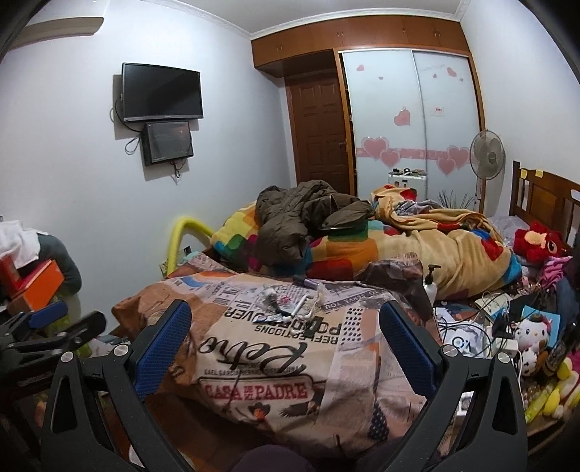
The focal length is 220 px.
What's the distance from my viewpoint to the point at 308,101 (meters)? Tell me briefly.
Answer:
Looks like 2.67 metres.
Say the depth of the point at 369,155. Measure in meters. Tell me briefly.
Answer:
It's 2.09 metres away.
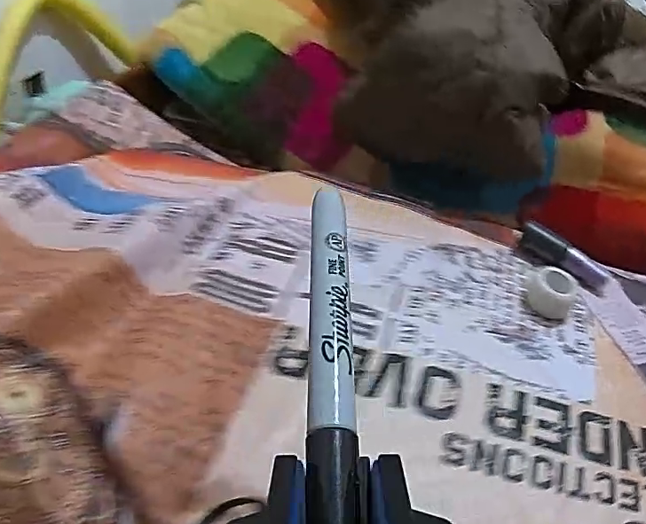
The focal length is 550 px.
What's the distance from my viewpoint to the point at 528,204 (meters)? Tell me briefly.
Answer:
Looks like 0.55 metres.
Say the depth of the point at 35,81. Measure in meters. Tell me briefly.
Answer:
It's 1.17 metres away.
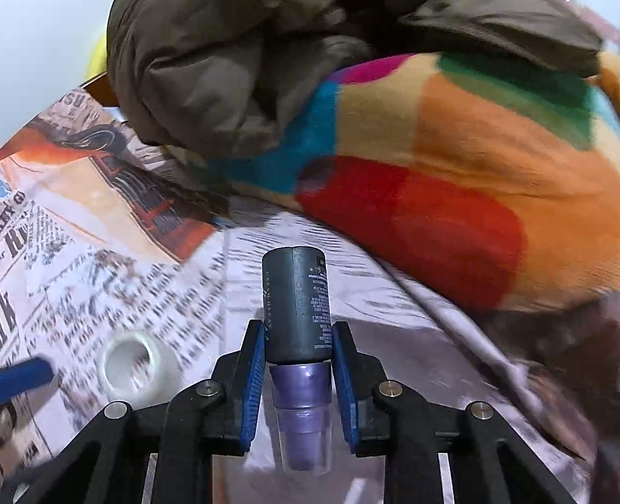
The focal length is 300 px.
What's the distance from my viewpoint to the point at 80,48 (meters)? Tell me briefly.
Answer:
Looks like 0.66 metres.
Say the depth of the point at 231,117. Measure in meters. Tell me briefly.
Answer:
It's 0.16 metres away.
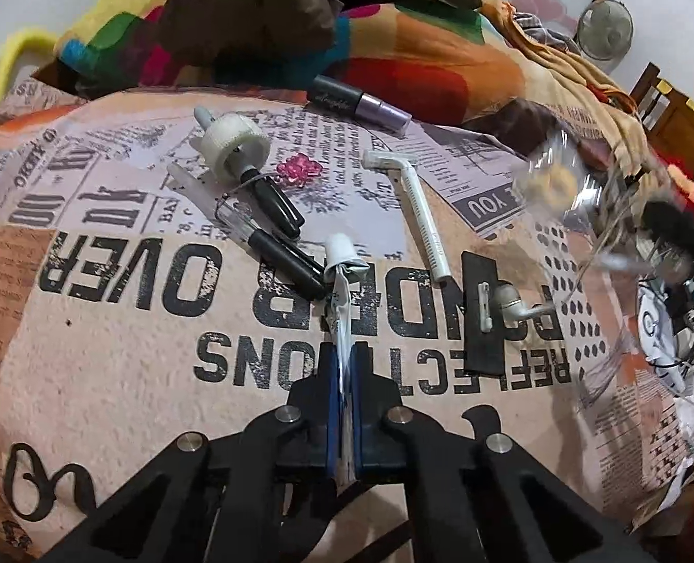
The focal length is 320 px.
What's the distance from my viewpoint to the point at 443,190 (meters)? Tell me briefly.
Answer:
Looks like 0.22 metres.
Say the depth of the point at 125,402. Measure in meters. Tell me briefly.
Answer:
It's 0.11 metres away.
